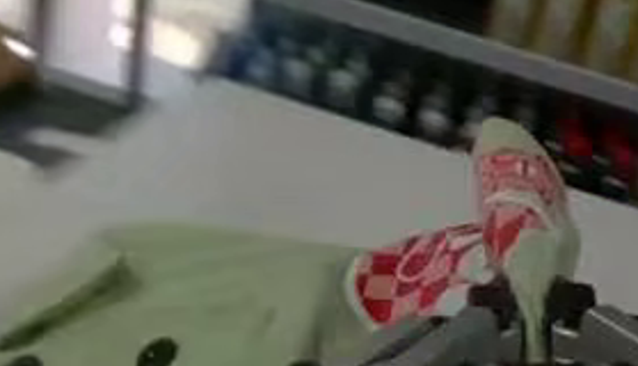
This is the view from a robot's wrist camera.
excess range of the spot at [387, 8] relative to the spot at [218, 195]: 61.1 cm
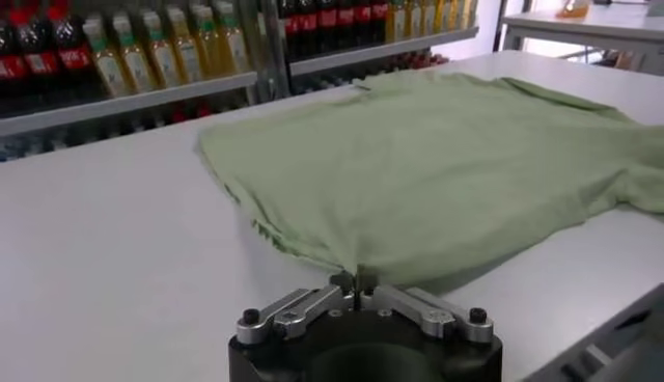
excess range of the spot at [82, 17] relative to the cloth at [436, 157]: 58.1 cm
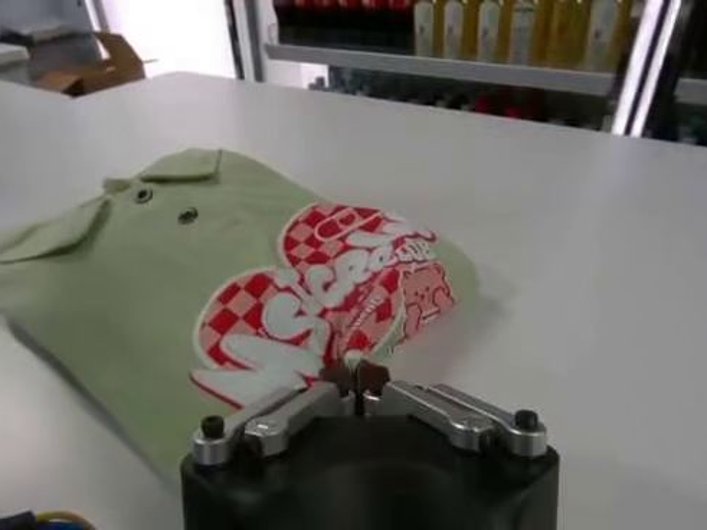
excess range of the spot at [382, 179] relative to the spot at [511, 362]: 18.6 cm
